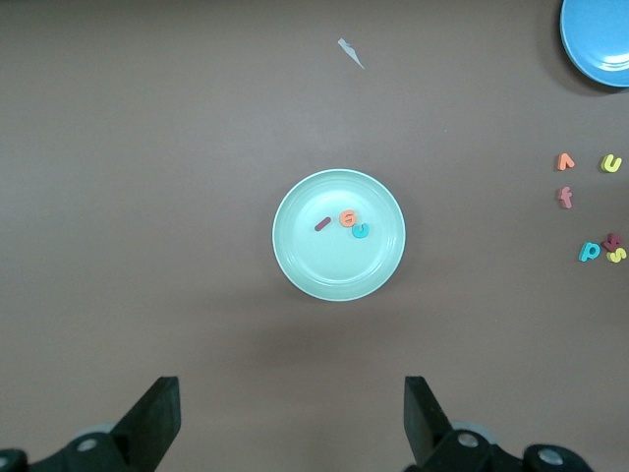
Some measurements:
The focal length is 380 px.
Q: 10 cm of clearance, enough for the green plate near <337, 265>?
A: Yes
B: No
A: B
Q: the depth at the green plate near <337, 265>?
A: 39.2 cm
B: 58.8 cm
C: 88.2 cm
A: B
